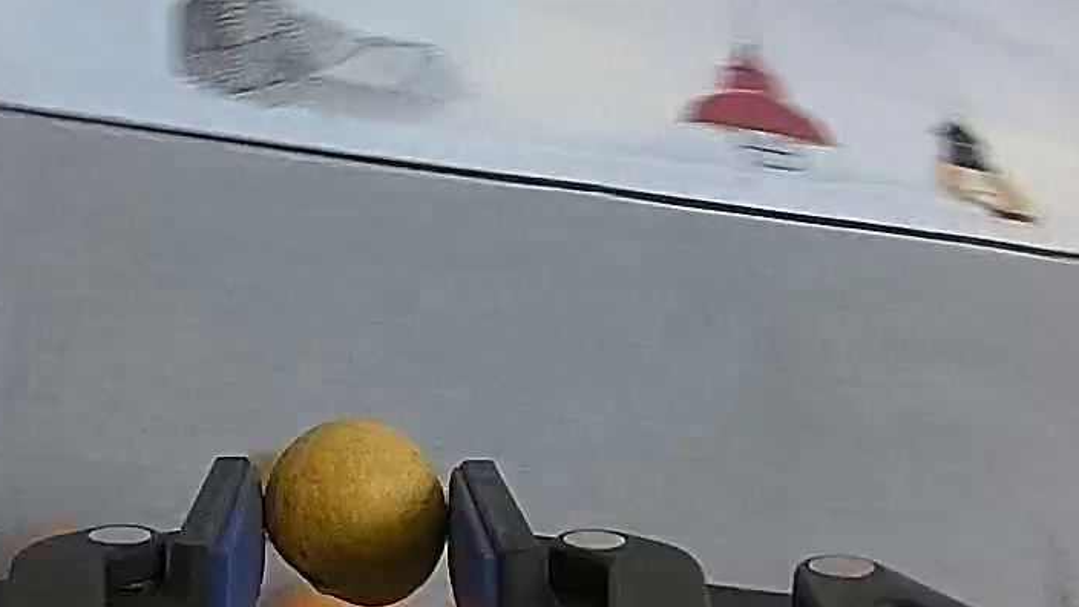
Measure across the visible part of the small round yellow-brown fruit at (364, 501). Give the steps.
Real span ≈ 2.2 cm
Edge pixels: (301, 575), (412, 448)
Apparent span = √((412 - 301)² + (575 - 448)²) = 169 px
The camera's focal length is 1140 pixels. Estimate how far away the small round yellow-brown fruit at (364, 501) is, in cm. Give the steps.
Distance = focal length · real span / apparent span = 1140 · 2.2 / 169 = 14.8 cm
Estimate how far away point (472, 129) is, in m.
0.488
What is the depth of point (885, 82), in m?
0.574
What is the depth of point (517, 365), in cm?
39.8
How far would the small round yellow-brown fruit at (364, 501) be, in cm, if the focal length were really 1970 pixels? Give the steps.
Distance = focal length · real span / apparent span = 1970 · 2.2 / 169 = 25.6 cm
